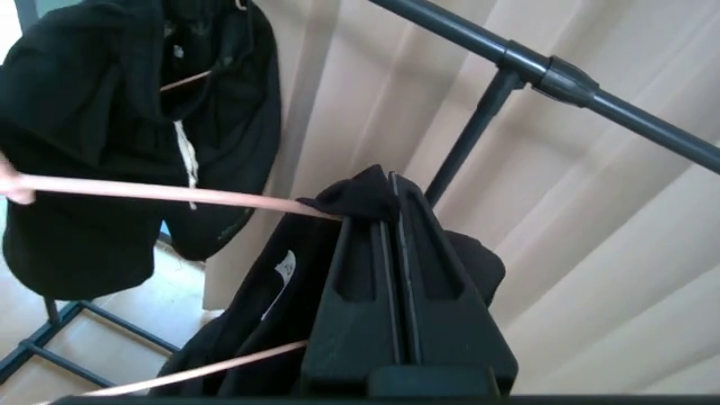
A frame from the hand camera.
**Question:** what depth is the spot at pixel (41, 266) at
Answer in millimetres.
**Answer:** 497 millimetres

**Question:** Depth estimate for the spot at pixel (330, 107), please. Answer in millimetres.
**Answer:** 684 millimetres

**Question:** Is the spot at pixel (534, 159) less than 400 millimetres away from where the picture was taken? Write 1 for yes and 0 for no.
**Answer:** 0

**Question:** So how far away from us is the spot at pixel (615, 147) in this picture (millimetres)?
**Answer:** 602 millimetres

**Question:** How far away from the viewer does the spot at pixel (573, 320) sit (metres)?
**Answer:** 0.905 metres

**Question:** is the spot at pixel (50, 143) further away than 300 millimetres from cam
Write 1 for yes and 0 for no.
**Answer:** 1

